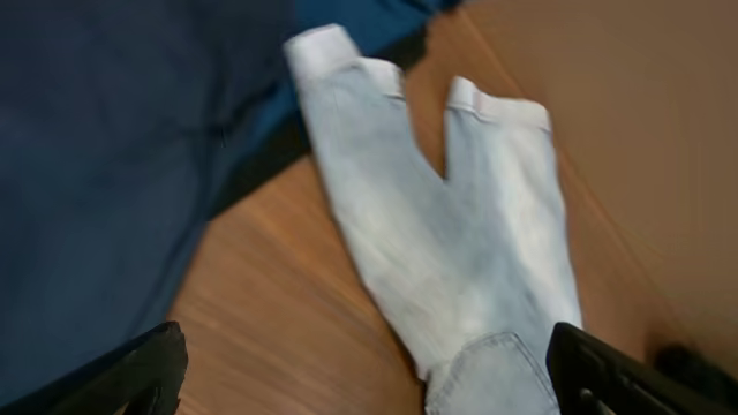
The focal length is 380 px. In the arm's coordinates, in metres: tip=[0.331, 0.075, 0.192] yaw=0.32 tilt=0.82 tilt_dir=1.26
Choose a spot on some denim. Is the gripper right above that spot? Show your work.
Denim: pixel (454, 236)
Where the gripper would land: (211, 296)
Gap right in the image ≈ 0.216 m
Gap up in the image ≈ 0.055 m
Image right, in the arm's axes = (cos(yaw), sin(yaw)) = (cos(0.32), sin(0.32)) = (0.949, 0.315)
Image up, in the arm's axes = (-sin(yaw), cos(yaw)) = (-0.315, 0.949)
Move = gap right · image right + gap up · image up = 0.216 · (0.949, 0.315) + 0.055 · (-0.315, 0.949) = (0.188, 0.120) m
Goal = tip + move = (0.331, 0.075) + (0.188, 0.120) = (0.519, 0.195) m
Distance to move = √(0.188² + 0.120²) = 0.223 m
Lined up (within 0.02 m)? 0.223 ≥ 0.02, so no
